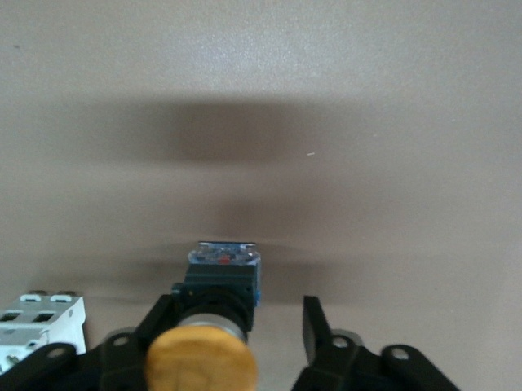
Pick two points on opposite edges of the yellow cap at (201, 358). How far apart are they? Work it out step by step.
Actual span ≈ 3.6 cm
Edges: (146, 358), (254, 358)
Span in pixels = 254 - 146 = 108 px
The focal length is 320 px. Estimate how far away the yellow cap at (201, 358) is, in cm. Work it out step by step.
Depth = focal length · actual span / span in pixels = 320 · 3.6 / 108 = 10.7 cm
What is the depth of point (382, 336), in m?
0.197
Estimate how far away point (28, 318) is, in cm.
16.2
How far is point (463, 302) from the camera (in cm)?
19.1
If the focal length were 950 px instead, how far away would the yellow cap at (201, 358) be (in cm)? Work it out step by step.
Depth = focal length · actual span / span in pixels = 950 · 3.6 / 108 = 31.7 cm
